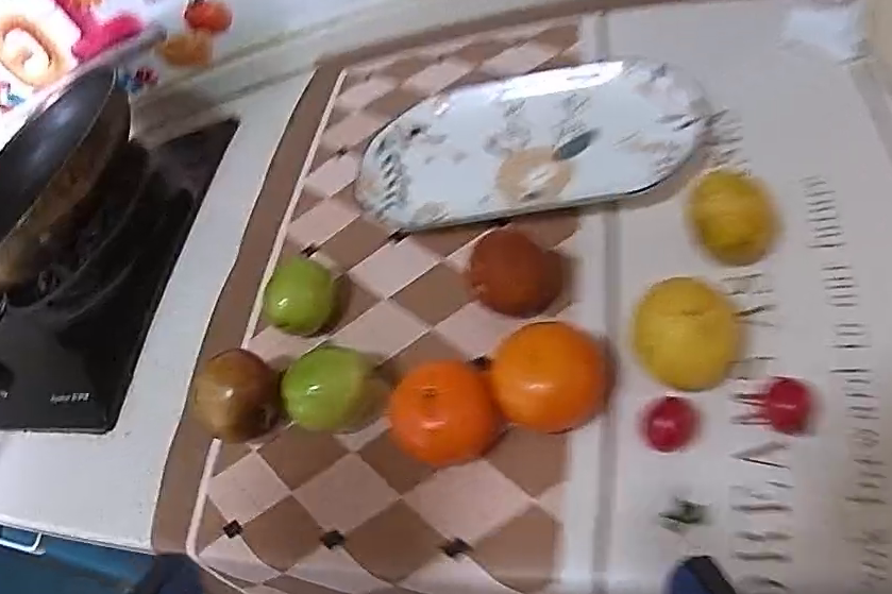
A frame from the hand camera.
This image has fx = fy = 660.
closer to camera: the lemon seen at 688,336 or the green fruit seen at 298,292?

The lemon.

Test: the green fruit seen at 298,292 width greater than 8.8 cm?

No.

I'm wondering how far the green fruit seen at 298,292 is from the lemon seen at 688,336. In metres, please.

0.276 m.

